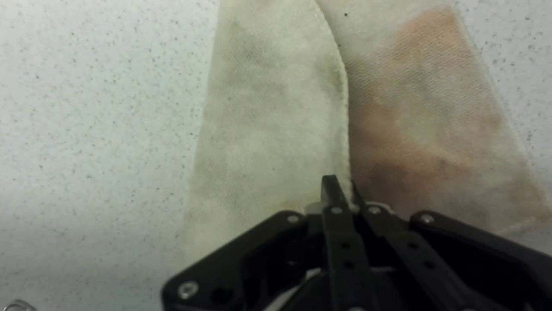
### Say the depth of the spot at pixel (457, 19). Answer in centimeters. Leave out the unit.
19.5

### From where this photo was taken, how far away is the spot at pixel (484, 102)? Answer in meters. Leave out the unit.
0.206

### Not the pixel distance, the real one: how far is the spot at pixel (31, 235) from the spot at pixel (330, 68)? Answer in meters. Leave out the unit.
0.283

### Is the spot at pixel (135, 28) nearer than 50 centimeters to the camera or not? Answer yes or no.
Yes.

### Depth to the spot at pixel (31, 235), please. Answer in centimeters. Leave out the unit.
27.1

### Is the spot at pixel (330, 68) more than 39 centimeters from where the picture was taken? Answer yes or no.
No.

